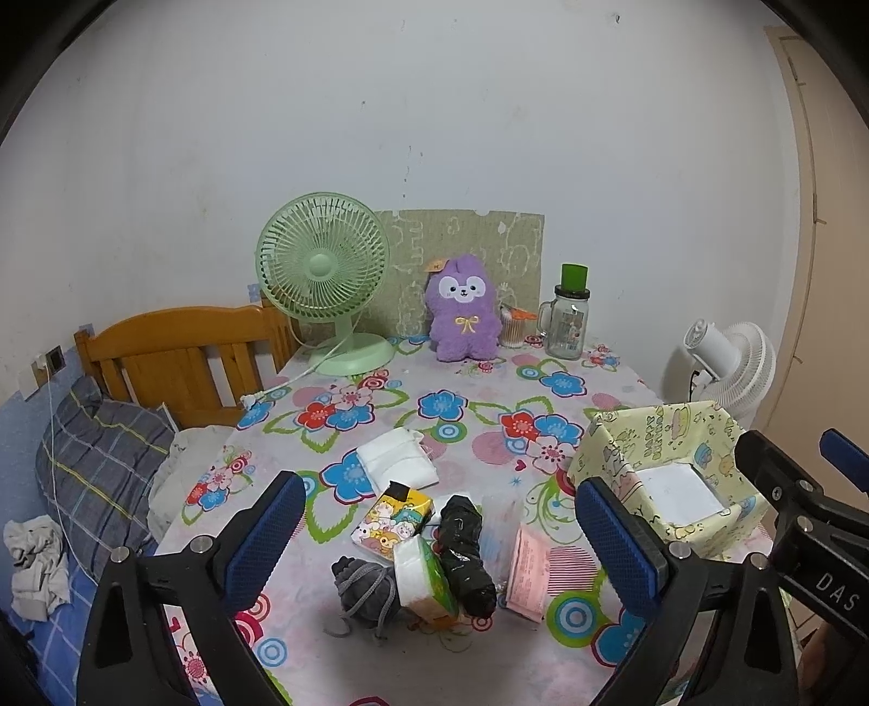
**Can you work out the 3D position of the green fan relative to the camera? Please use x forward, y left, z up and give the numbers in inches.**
(17.7, 6.7, 7.6)

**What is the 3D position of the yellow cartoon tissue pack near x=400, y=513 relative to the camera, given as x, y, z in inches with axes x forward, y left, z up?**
(11.2, 1.4, -4.8)

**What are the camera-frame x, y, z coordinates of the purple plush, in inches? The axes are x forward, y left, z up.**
(24.5, -1.7, 6.3)

